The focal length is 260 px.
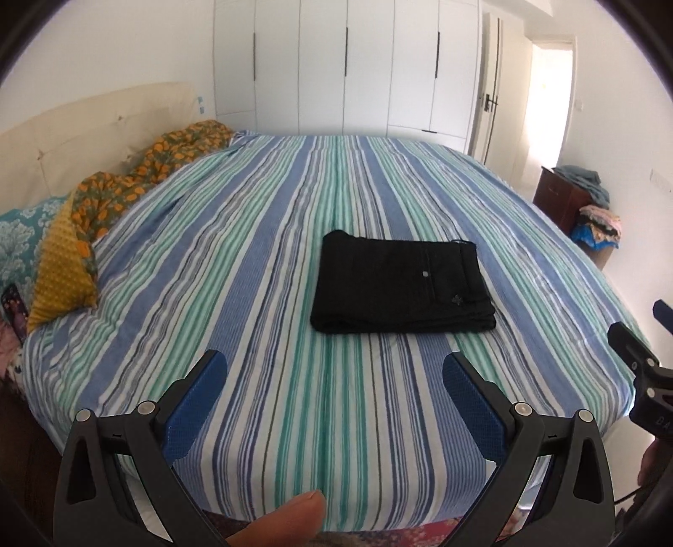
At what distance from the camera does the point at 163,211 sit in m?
0.638

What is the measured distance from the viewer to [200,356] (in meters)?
0.340

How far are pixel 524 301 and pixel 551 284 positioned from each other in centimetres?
15.3

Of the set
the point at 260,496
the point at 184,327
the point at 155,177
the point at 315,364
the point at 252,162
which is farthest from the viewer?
the point at 252,162

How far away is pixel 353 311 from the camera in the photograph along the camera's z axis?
15.29 inches

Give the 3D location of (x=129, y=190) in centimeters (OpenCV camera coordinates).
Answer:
(-66.7, -28.7, 61.5)

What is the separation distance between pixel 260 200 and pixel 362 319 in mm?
521

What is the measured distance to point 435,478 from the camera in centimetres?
20.6

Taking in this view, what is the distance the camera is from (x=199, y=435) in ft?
0.766

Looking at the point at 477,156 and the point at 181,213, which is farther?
the point at 477,156

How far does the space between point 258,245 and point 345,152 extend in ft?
2.835

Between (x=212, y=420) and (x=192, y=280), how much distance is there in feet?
1.001

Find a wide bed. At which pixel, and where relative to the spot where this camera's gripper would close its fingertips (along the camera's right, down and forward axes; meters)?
(261, 295), offset (-0.130, -0.005, 0.321)

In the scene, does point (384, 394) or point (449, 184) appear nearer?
point (384, 394)

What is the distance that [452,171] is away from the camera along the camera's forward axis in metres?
1.048

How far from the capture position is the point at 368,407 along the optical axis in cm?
29.0

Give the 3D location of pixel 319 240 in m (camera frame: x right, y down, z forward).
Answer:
(-0.033, -0.086, 0.579)

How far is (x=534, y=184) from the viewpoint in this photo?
235.1cm
